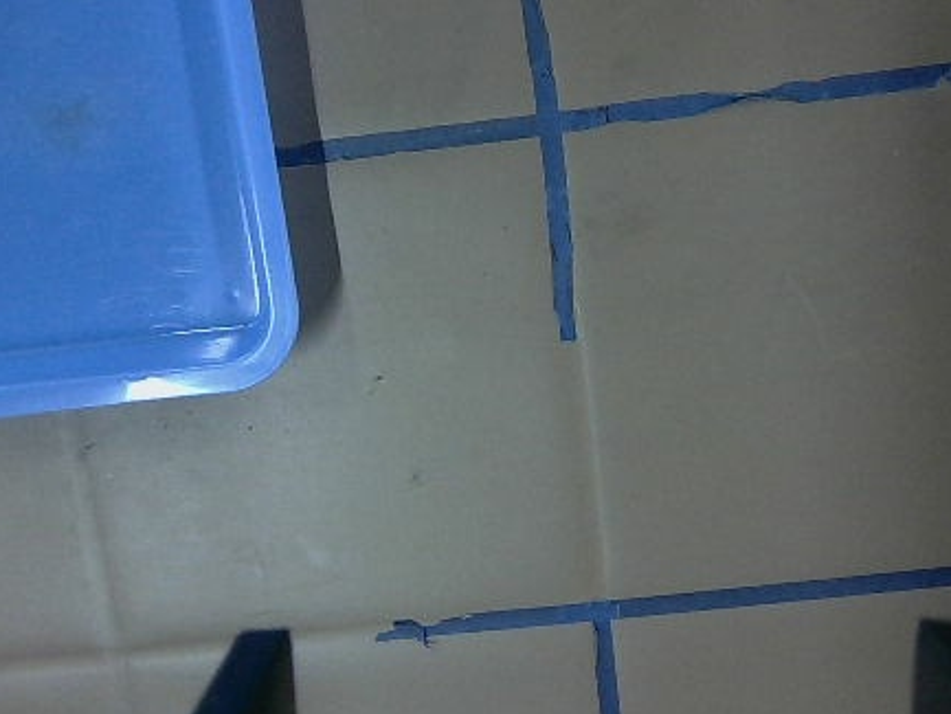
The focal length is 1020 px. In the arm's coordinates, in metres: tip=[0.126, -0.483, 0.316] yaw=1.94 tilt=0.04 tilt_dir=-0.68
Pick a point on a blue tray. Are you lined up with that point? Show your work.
Blue tray: pixel (51, 214)
Spot straight below the gripper: (576, 325)
Gap right in the picture: about -0.243 m
Gap up in the picture: about 0.056 m
Picture right, in the arm's axes = (cos(yaw), sin(yaw)) = (cos(1.94), sin(1.94)) = (-0.361, 0.933)
Picture up, in the arm's axes = (-sin(yaw), cos(yaw)) = (-0.933, -0.361)
Move = gap right * picture right + gap up * picture up = -0.243 * (-0.361, 0.933) + 0.056 * (-0.933, -0.361) = (0.035, -0.247) m
New position = tip + move = (0.126, -0.483) + (0.035, -0.247) = (0.161, -0.730) m
Distance to move = sqrt(0.035^2 + (-0.247)^2) = 0.249 m
Lined up (within 0.02 m)? 0.249 >= 0.02, so no
